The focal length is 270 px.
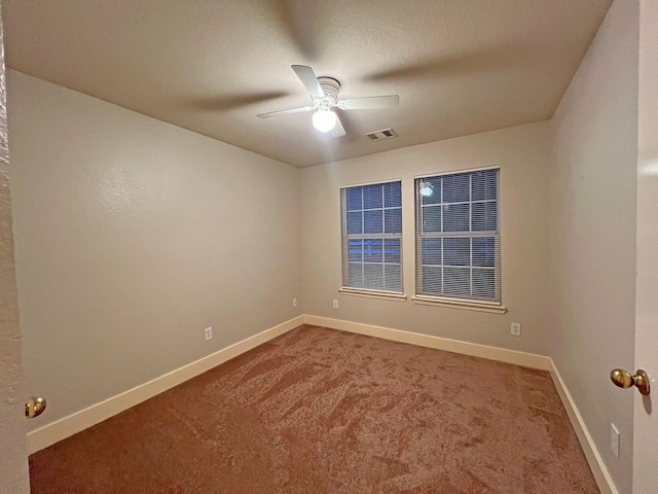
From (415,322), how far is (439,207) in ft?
4.55

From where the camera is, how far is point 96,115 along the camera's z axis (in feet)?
6.57

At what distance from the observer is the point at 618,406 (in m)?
1.25

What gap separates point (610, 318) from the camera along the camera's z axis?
4.35 ft

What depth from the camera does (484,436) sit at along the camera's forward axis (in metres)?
1.78

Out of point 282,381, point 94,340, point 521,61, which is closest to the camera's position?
point 521,61

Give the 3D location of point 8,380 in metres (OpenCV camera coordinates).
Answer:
(-0.49, 0.21, 0.42)

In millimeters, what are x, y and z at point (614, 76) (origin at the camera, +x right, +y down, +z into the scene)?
(1342, -800, 1283)

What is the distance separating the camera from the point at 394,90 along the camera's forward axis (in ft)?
6.51

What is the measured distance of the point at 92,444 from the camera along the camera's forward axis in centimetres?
178

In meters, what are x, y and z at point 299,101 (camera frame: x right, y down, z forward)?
(-0.23, -1.13, 2.11)

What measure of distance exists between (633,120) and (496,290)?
2.07 meters

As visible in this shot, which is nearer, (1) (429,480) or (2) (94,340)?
(1) (429,480)

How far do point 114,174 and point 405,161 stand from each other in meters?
2.86

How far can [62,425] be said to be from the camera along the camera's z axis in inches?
71.8

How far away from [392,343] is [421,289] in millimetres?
735

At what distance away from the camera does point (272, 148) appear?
3184mm

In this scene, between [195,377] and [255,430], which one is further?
[195,377]

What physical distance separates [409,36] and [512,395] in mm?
2647

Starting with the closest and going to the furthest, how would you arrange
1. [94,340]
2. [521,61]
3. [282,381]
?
1. [521,61]
2. [94,340]
3. [282,381]

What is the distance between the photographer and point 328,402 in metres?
2.17

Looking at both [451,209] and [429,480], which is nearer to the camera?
[429,480]

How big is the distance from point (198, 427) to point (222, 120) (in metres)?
2.44
